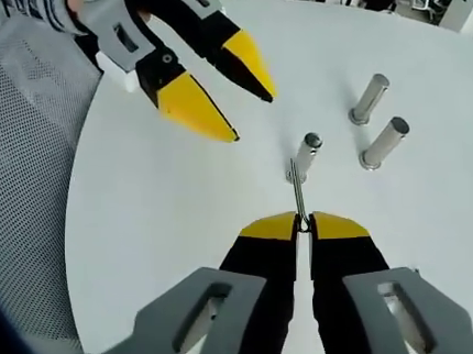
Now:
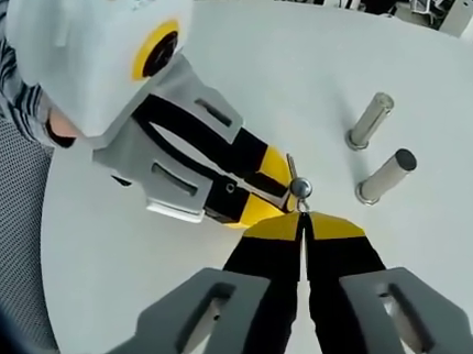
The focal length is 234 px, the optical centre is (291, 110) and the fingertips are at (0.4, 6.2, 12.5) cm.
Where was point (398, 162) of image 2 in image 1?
[394, 126]
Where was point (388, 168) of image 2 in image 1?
[386, 133]
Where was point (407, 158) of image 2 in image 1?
[401, 124]
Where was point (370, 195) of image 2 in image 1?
[372, 160]
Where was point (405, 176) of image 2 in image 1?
[401, 140]
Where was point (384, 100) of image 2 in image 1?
[381, 80]
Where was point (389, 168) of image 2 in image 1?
[387, 133]
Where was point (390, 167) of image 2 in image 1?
[388, 131]
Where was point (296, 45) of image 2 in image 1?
[302, 38]
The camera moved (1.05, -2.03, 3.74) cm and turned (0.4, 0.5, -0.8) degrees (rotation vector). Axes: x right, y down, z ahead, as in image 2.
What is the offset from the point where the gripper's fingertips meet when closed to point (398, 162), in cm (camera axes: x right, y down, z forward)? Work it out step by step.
Same point in image 1: (394, 126)
Lens distortion: too large to triangulate
Estimated depth ≈ 15.0 cm
Right of the camera ≈ 7.6 cm
Down from the camera ≈ 3.6 cm
From the fingertips = (right, down, depth) − fingertips = (7.6, 3.6, 15.0) − (0.4, 6.2, 12.5) = (7.2, -2.6, 2.5) cm
Between the fingers? no
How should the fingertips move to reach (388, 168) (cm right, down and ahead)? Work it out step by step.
Same point in image 1: (386, 133)
Lens distortion: too large to triangulate
Estimated depth ≈ 16.0 cm
Right of the camera ≈ 7.3 cm
Down from the camera ≈ 4.3 cm
From the fingertips = (right, down, depth) − fingertips = (7.3, 4.3, 16.0) − (0.4, 6.2, 12.5) = (6.9, -1.9, 3.5) cm
Between the fingers? no
